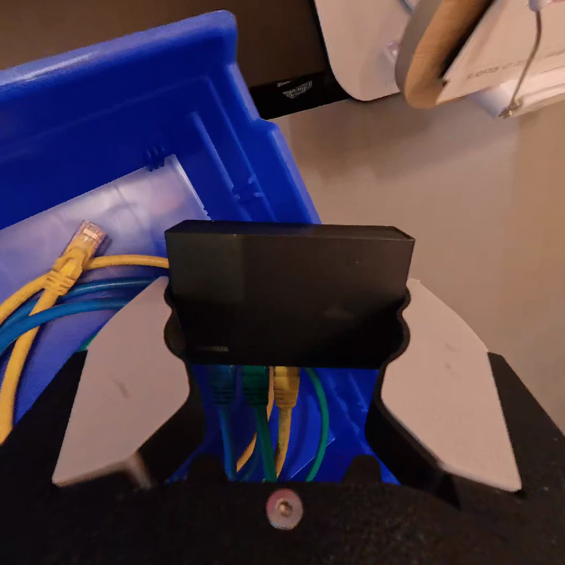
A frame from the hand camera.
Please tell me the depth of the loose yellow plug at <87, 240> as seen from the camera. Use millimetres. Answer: 154 millimetres
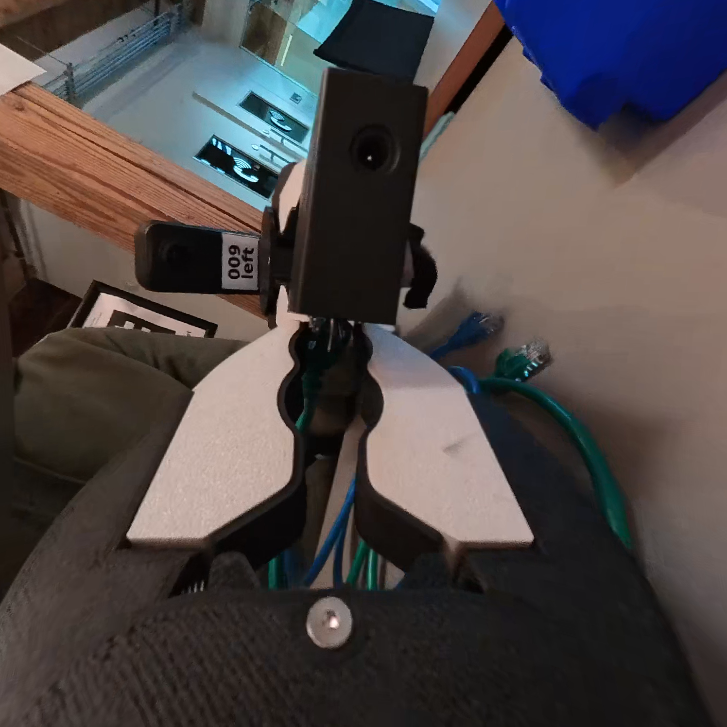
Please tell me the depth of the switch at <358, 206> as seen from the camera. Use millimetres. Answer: 84 millimetres
